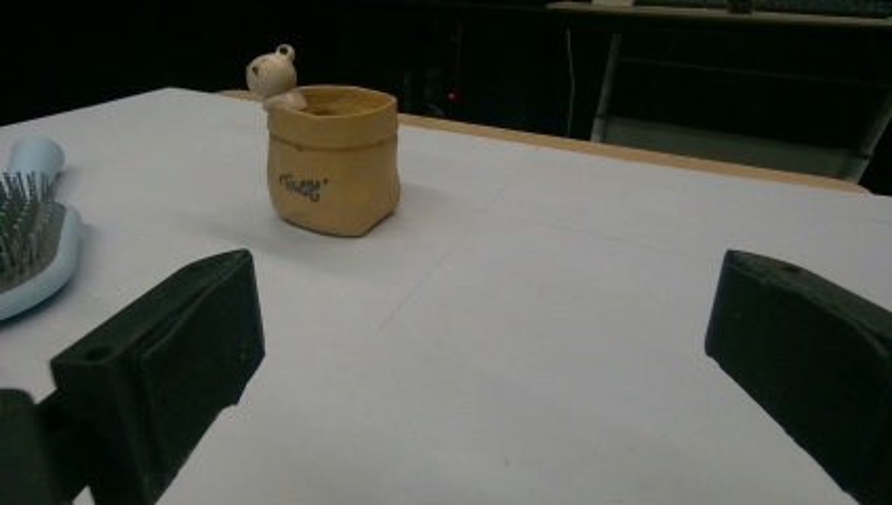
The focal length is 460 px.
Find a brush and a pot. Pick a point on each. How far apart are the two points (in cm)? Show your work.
Brush: pixel (32, 243), depth: about 23.9 cm
Pot: pixel (331, 158), depth: about 25.7 cm
Gap in the image plane: about 16.0 cm
Depth gap = 25.7 - 23.9 = 1.8 cm
Total distance = sqrt(gap in the image plane^2 + depth gap^2) = sqrt(16.0^2 + 1.8^2) = 16.1 cm
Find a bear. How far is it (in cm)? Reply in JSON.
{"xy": [272, 72], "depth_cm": 25.1}
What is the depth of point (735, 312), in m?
0.081
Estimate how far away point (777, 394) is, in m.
0.074
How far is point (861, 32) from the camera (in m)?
0.839
